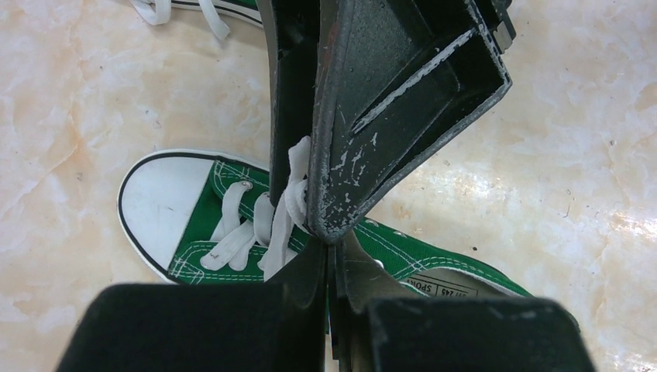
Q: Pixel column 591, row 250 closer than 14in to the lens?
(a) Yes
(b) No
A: (a)
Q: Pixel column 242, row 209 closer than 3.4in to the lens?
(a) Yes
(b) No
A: (b)
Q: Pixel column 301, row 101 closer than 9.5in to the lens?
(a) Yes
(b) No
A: (a)
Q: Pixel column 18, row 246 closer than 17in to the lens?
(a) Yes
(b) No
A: (a)
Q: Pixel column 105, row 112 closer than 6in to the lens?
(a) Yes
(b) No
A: (b)
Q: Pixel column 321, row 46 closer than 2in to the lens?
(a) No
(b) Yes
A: (a)
